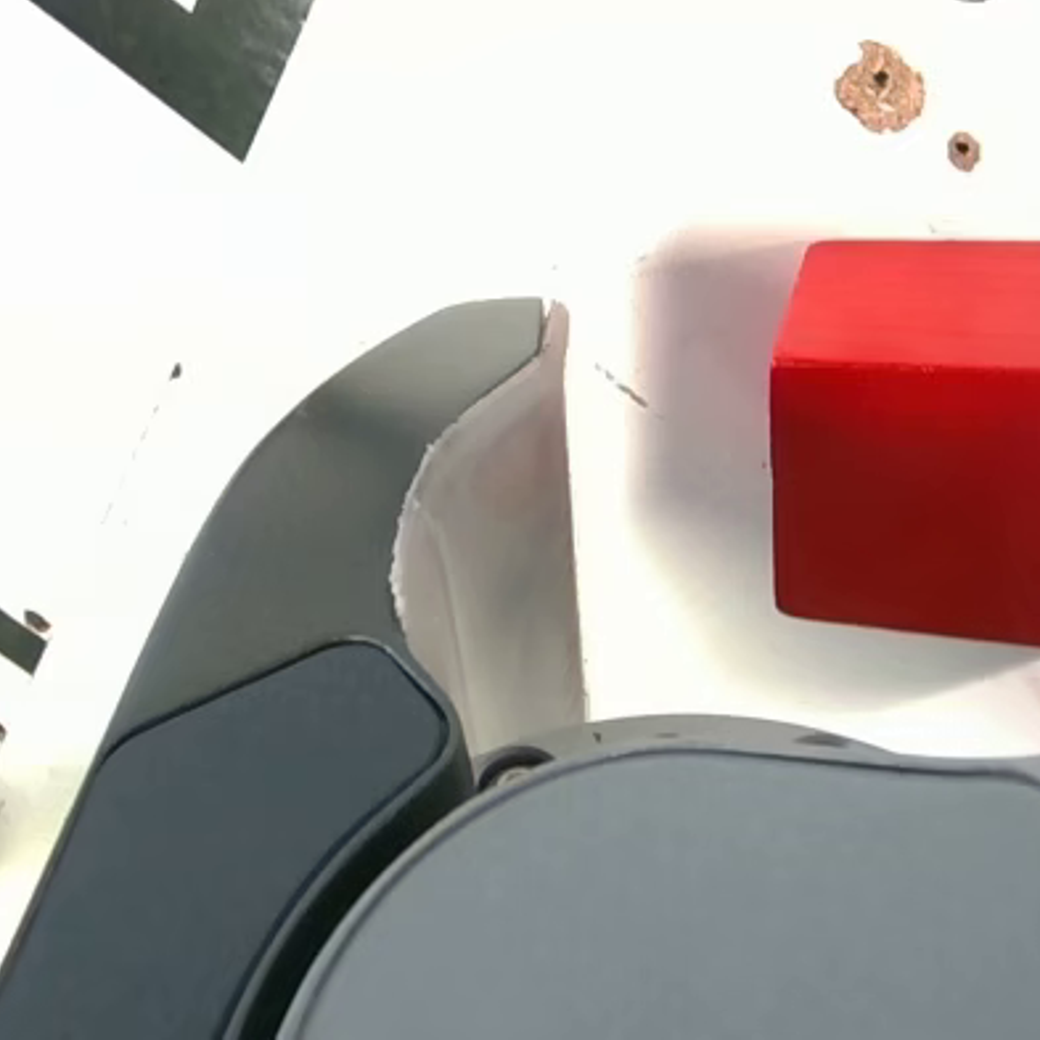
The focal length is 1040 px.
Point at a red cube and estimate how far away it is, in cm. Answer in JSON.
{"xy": [959, 379], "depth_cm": 11.2}
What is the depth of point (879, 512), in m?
0.123
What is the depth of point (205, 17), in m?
0.171
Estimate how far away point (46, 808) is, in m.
0.334
